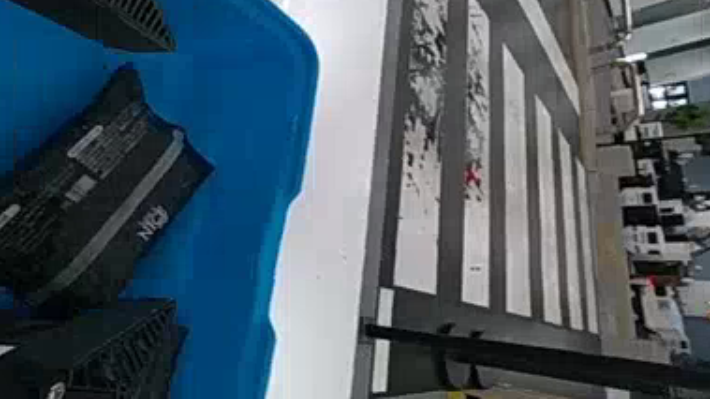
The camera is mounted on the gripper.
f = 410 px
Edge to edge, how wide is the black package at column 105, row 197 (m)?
0.076 meters

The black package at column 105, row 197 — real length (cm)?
12.1 centimeters

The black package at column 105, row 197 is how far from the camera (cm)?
22.3 centimeters

